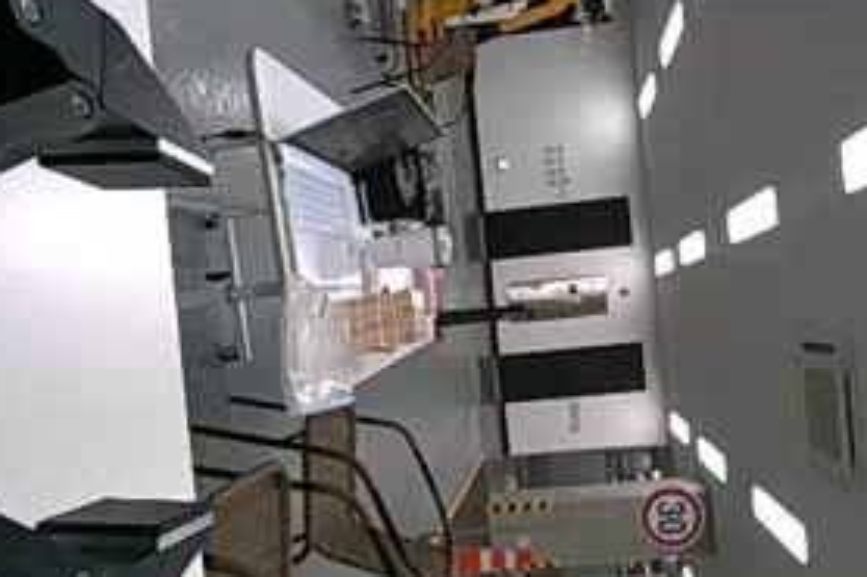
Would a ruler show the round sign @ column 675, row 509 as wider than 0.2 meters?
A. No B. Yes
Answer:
B
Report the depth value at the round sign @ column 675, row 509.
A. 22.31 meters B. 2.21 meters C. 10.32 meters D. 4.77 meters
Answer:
D
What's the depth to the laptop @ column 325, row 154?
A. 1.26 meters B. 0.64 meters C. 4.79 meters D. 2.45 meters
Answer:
A
